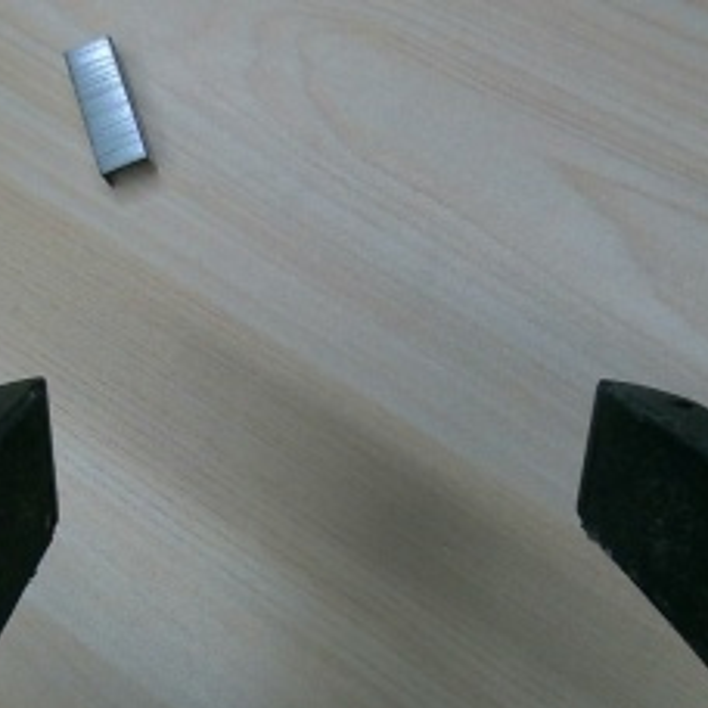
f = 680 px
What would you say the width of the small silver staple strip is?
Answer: ~13 mm.
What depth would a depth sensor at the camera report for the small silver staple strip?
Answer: ~164 mm.
